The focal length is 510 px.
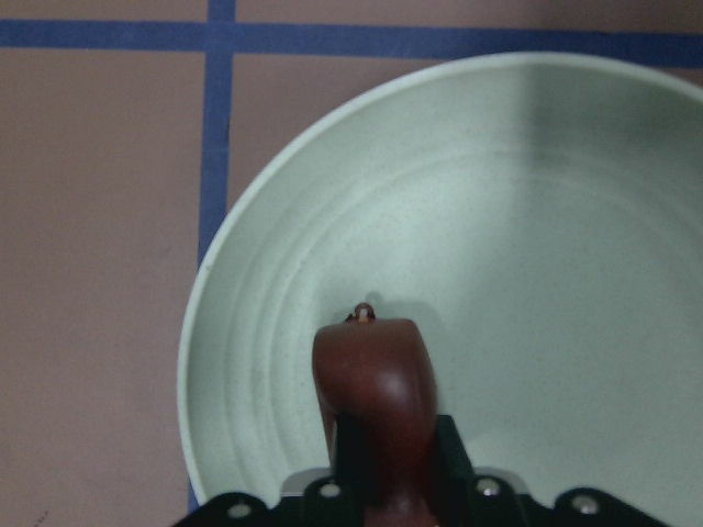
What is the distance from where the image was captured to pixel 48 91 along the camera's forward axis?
179 millimetres

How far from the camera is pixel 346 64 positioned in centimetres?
16.3

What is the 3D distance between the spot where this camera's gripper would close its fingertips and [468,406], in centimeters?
2.8

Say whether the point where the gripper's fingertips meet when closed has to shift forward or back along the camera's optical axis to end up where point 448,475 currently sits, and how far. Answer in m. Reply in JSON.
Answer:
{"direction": "back", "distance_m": 0.038}

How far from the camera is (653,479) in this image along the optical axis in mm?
159

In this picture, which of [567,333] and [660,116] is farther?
[567,333]

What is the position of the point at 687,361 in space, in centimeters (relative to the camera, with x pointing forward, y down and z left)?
(15.4, 3.0, -10.0)

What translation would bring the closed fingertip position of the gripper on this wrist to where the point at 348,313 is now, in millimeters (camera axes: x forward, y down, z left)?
(7, -42, 14)

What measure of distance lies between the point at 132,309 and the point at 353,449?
9.9 centimetres

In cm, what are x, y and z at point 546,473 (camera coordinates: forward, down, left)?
(16.4, 6.8, -6.2)

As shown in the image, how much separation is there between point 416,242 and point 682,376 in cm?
9.0

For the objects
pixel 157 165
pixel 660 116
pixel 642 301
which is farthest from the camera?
pixel 157 165

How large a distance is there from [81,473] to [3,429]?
3.6cm

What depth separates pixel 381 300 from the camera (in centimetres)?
16.6

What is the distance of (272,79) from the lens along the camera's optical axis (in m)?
0.167

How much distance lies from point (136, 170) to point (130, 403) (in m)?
0.085

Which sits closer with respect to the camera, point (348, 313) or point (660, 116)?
point (660, 116)

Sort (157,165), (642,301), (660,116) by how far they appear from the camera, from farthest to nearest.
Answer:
(157,165) > (642,301) > (660,116)

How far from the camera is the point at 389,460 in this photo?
13.8 centimetres

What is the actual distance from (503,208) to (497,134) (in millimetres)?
22

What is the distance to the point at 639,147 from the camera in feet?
0.467

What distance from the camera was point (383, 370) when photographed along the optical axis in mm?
139

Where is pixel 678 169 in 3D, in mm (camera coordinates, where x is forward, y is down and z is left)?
(142, -26, -90)

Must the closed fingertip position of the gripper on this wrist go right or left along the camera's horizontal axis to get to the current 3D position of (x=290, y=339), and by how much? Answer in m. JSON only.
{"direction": "left", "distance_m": 0.034}

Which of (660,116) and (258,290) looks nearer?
(660,116)

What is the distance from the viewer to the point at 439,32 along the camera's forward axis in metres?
0.158

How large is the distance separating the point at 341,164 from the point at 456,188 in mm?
37
